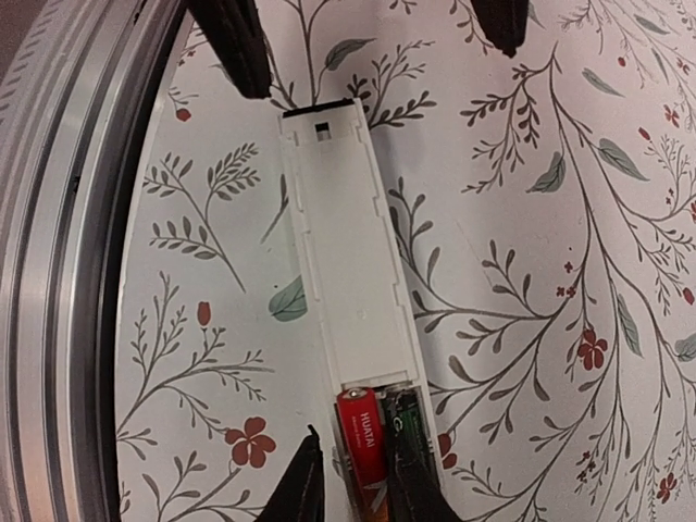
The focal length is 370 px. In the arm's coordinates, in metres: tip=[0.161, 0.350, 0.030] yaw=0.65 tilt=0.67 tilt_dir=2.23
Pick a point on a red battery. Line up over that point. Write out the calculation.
Red battery: at (359, 410)
Where the gripper would land: (354, 448)
Gap right in the picture ~ 0.001 m
Gap up in the picture ~ 0.012 m
Picture right, in the arm's axes = (cos(yaw), sin(yaw)) = (cos(0.65), sin(0.65)) = (0.796, 0.605)
Picture up, in the arm's axes = (-sin(yaw), cos(yaw)) = (-0.605, 0.796)
Move = gap right * picture right + gap up * picture up = 0.001 * (0.796, 0.605) + 0.012 * (-0.605, 0.796) = (-0.006, 0.010) m
Goal = tip + move = (0.161, 0.350) + (-0.006, 0.010) = (0.155, 0.360) m
Length of the move = sqrt((-0.006)**2 + 0.010**2) = 0.012 m
Lined up before the move (within 0.02 m)? 0.012 < 0.02, so yes
